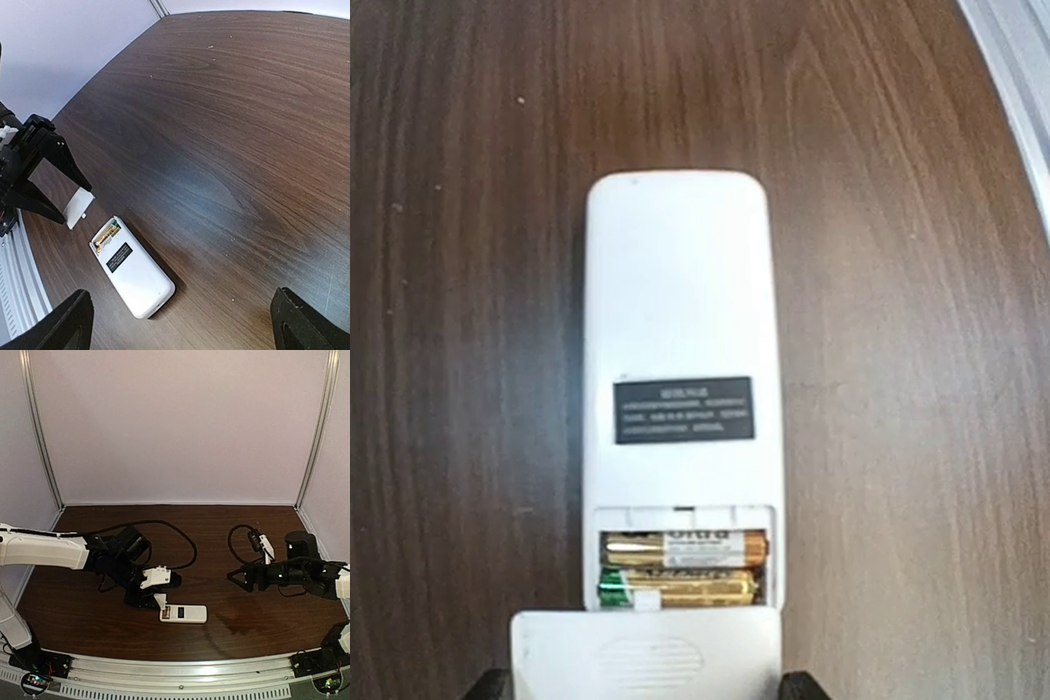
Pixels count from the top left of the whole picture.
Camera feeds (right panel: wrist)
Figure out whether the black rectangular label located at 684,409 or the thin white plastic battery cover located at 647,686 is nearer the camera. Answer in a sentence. Looking at the thin white plastic battery cover located at 647,686 and the black rectangular label located at 684,409, what sits nearer the lens is the thin white plastic battery cover.
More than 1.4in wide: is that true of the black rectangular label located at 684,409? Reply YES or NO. NO
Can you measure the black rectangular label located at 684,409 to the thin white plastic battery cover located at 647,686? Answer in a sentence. As the crow flies, the black rectangular label located at 684,409 to the thin white plastic battery cover located at 647,686 is 7.6cm.
